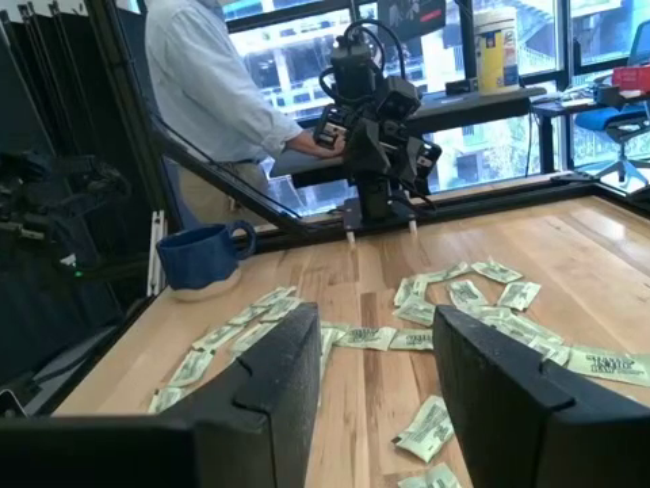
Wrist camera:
the surface at (x=604, y=61) depth estimate	271cm
the surface at (x=179, y=159) depth value	74cm
farther from lens, the surface at (x=10, y=395) or the surface at (x=122, y=233)	the surface at (x=122, y=233)
the surface at (x=77, y=411) camera distance	45cm
the surface at (x=616, y=119) compared to the surface at (x=463, y=293), nearer	the surface at (x=463, y=293)
